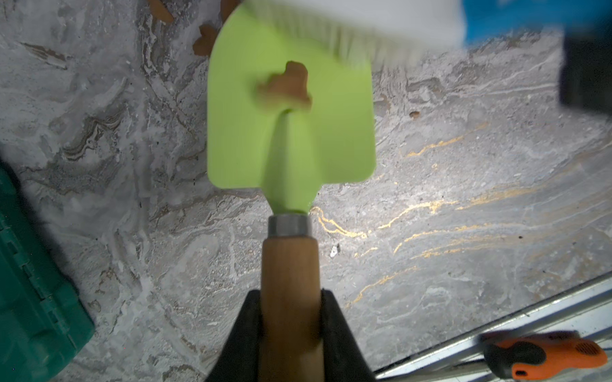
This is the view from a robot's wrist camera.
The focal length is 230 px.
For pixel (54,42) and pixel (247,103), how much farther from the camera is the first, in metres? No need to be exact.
~0.09m
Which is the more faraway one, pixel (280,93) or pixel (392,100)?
pixel (392,100)
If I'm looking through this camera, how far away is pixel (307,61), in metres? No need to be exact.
~0.10m
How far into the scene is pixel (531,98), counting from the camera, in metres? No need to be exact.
~0.18m
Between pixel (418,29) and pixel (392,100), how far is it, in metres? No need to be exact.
~0.13m
